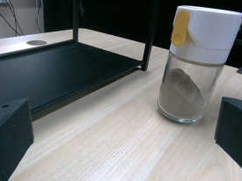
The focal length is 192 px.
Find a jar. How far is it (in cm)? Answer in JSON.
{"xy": [194, 67], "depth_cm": 16.9}
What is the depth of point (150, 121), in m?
0.202
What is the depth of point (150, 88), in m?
0.274
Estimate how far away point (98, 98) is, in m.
0.236
